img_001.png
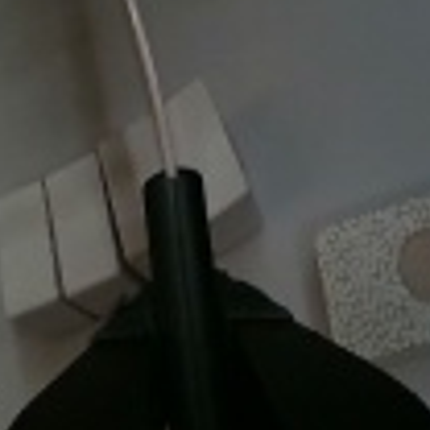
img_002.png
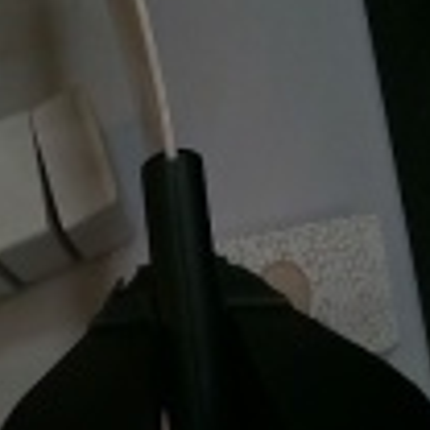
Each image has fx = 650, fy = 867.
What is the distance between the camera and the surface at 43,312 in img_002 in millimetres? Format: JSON {"answer_mm": 246}
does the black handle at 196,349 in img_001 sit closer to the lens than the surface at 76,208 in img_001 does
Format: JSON {"answer": true}
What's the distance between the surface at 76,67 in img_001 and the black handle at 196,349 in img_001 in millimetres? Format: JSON {"answer_mm": 196}
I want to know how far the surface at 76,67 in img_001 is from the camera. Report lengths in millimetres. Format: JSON {"answer_mm": 284}
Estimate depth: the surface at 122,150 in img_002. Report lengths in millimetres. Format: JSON {"answer_mm": 259}
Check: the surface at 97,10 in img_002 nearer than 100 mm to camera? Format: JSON {"answer": false}
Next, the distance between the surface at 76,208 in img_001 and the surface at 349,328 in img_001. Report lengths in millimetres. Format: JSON {"answer_mm": 102}
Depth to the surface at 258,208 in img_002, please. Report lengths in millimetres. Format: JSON {"answer_mm": 246}
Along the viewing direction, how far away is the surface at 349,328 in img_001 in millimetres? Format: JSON {"answer_mm": 223}
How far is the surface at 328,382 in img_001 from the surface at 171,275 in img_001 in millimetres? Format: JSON {"answer_mm": 35}
